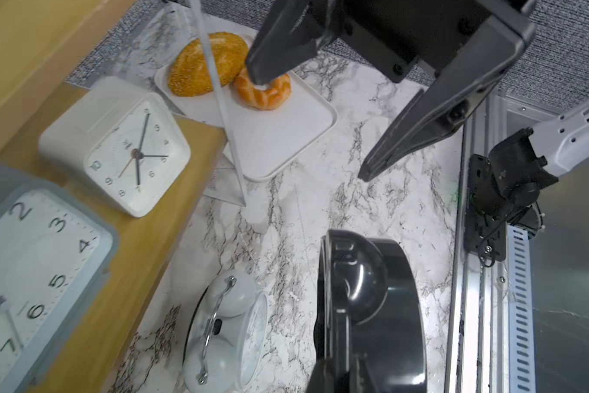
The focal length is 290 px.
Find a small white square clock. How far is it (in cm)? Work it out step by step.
Location: (127, 152)
Opposite edges: (89, 186), (152, 92)
Span in the image = sqrt((152 - 89)**2 + (186 - 92)**2) = 113 px
Real span ~ 8.4 cm
Distance = focal length * real span / span in the image = 290 * 8.4 / 113 = 21.6 cm
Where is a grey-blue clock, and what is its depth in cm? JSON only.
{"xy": [1, 295], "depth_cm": 18.1}
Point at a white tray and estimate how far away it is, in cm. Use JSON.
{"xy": [293, 134], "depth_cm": 53.7}
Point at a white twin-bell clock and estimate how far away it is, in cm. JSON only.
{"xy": [226, 336], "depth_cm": 28.4}
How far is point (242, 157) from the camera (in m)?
0.498
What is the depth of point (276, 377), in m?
0.374
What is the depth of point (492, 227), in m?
0.496
